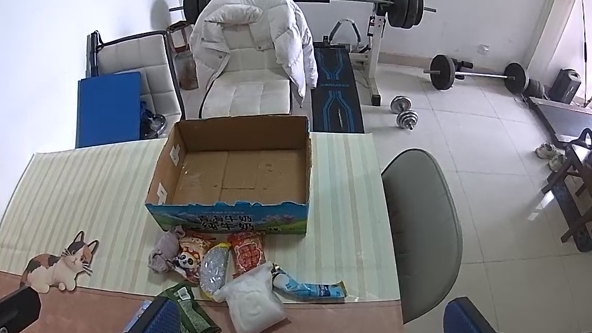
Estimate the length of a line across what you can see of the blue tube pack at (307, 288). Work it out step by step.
True size ≈ 14.5 cm
Opposite edges: (272, 279), (345, 298)
Apparent size = √((345 − 272)² + (298 − 279)²) = 75 px
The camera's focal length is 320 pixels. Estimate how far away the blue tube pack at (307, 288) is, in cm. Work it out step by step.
Depth = focal length × true size ÷ apparent size = 320 × 14.5 ÷ 75 = 61.9 cm
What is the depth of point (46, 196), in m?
0.709
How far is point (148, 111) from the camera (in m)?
1.305
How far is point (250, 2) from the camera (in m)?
1.272
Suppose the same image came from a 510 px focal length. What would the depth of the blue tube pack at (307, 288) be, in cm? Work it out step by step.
Depth = focal length × true size ÷ apparent size = 510 × 14.5 ÷ 75 = 98.6 cm
